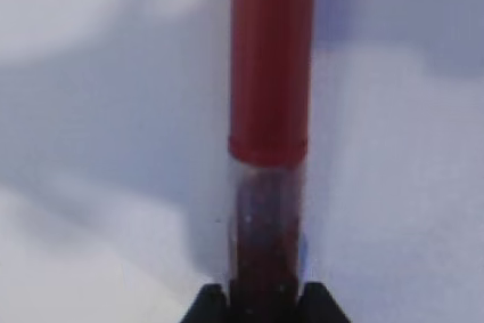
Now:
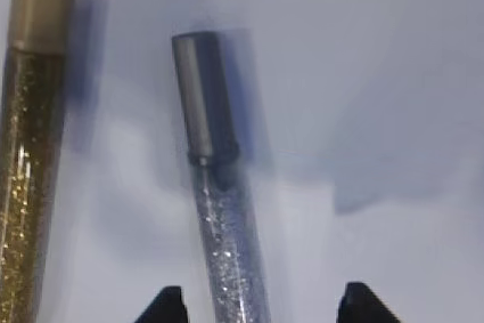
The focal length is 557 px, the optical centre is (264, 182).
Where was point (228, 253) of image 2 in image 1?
out of view
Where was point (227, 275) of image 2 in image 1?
out of view
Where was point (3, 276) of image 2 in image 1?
out of view
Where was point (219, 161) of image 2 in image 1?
out of view
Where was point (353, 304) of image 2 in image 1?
on the gripper
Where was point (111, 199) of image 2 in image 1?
out of view
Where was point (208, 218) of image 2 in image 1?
out of view
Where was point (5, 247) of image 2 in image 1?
out of view
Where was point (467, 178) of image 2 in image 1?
out of view
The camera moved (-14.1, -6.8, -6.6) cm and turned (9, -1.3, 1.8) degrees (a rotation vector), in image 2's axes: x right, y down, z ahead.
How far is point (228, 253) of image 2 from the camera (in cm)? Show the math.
In image 1: out of view, so can't triangulate
Depth by eye ≈ 15.7 cm
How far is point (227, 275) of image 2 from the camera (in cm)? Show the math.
In image 1: out of view, so can't triangulate
Depth by eye ≈ 15.9 cm
